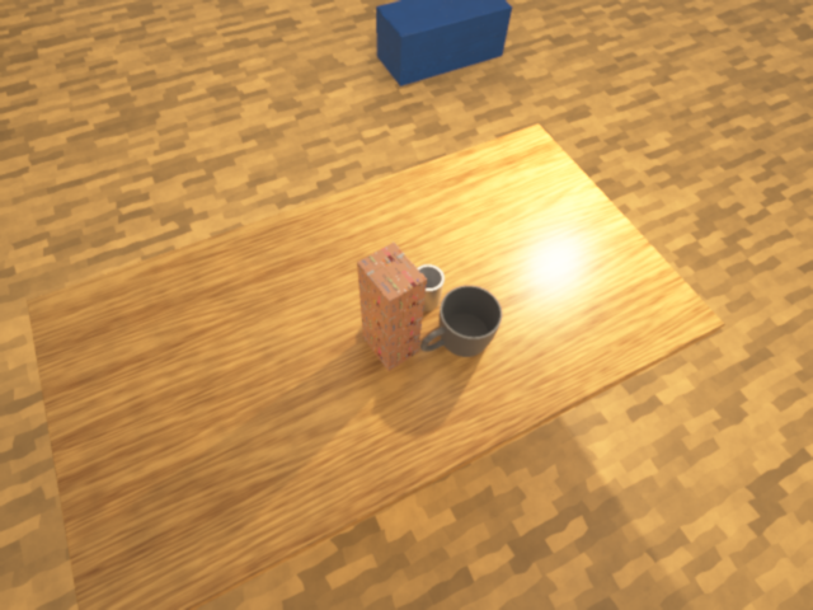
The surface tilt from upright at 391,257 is 90 deg.
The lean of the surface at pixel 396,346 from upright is 0 deg.
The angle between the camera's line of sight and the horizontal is 59 deg.
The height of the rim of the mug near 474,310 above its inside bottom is 7 centimetres.
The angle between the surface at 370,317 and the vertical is 0 deg.
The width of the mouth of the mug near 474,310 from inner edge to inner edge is 9 centimetres.
